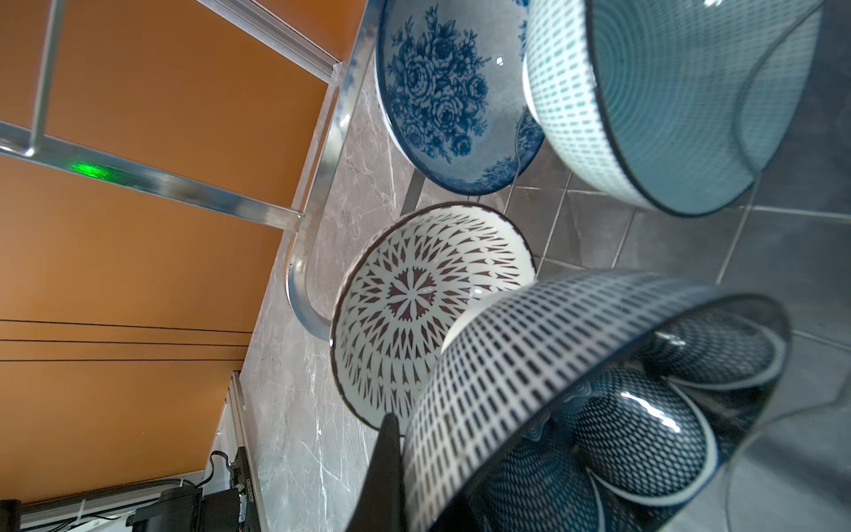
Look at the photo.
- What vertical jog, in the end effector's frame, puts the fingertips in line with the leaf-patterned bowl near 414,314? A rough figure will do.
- down 1 in
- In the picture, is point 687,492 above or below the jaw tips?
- below
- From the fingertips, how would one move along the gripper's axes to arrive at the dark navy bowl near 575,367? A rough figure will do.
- right 1 in, up 2 in, back 1 in
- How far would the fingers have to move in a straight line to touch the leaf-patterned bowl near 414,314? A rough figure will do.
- 4 in
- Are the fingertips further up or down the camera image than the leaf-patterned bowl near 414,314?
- down
